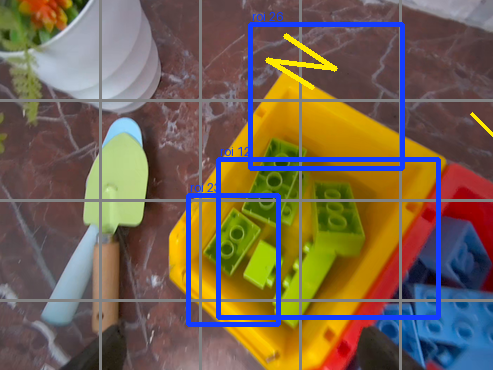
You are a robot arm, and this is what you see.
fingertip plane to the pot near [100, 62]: 16.7cm
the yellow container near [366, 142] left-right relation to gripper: right
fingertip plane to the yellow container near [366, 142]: 10.1cm
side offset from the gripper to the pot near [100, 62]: left 11.3cm
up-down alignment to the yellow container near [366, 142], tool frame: up 4.8cm
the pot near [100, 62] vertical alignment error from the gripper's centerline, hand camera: up 9.5cm
